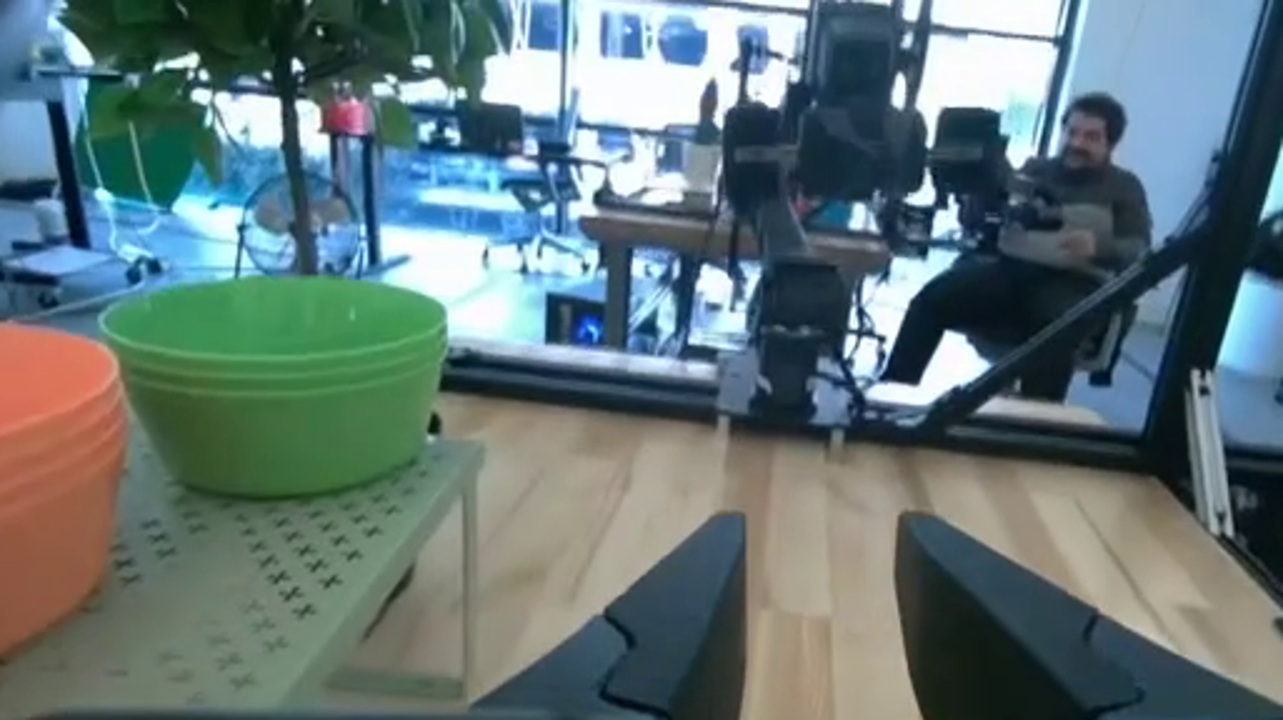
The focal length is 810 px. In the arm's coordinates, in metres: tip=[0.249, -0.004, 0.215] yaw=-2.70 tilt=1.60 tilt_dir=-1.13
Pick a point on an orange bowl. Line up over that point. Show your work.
Orange bowl: pixel (28, 553)
Spot straight below the gripper: below the image
Error right in the image ≈ -0.186 m
Error up in the image ≈ 0.077 m
Image right, in the arm's axes = (cos(yaw), sin(yaw)) = (cos(-2.70), sin(-2.70)) = (-0.904, -0.427)
Image up, in the arm's axes = (-sin(yaw), cos(yaw)) = (0.427, -0.904)
Move = error right × image right + error up × image up = -0.186 × (-0.904, -0.427) + 0.077 × (0.427, -0.904) = (0.201, 0.010) m
Target = tip + move = (0.249, -0.004) + (0.201, 0.010) = (0.450, 0.006) m
Distance to move = √(0.201² + 0.010²) = 0.201 m
Already lined up (within 0.02 m)? 0.201 ≥ 0.02, so no
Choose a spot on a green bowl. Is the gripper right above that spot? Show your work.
Green bowl: pixel (261, 326)
Spot straight below the gripper: below the image
Error right in the image ≈ -0.226 m
Error up in the image ≈ 0.247 m
Image right, in the arm's axes = (cos(yaw), sin(yaw)) = (cos(-2.70), sin(-2.70)) = (-0.904, -0.427)
Image up, in the arm's axes = (-sin(yaw), cos(yaw)) = (0.427, -0.904)
Move = error right × image right + error up × image up = -0.226 × (-0.904, -0.427) + 0.247 × (0.427, -0.904) = (0.310, -0.127) m
Target = tip + move = (0.249, -0.004) + (0.310, -0.127) = (0.559, -0.131) m
Distance to move = √(0.310² + (-0.127)²) = 0.335 m
Lined up (within 0.02 m)? 0.335 ≥ 0.02, so no
